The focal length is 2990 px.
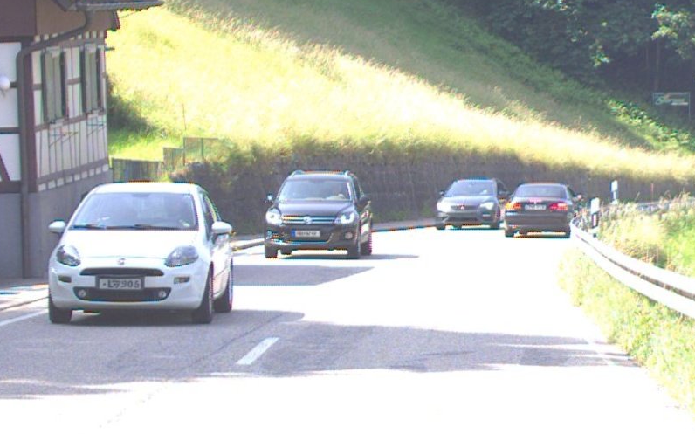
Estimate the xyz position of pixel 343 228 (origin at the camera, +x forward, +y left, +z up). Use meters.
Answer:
(56.46, 0.08, -0.21)

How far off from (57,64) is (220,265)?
12734 mm

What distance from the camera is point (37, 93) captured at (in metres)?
43.7

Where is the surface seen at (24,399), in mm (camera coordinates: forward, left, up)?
(20703, 2225, -1250)

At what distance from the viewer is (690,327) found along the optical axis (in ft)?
81.7

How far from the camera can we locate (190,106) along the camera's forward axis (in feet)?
245

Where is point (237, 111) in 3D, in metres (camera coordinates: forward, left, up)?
(76.16, 2.78, 2.67)

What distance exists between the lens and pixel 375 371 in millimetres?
23822

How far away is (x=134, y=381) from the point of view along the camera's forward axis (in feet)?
74.3

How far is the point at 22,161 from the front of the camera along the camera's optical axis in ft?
144

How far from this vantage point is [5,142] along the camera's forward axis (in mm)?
43822

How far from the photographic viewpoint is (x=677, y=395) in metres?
21.4

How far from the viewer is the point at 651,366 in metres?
24.7
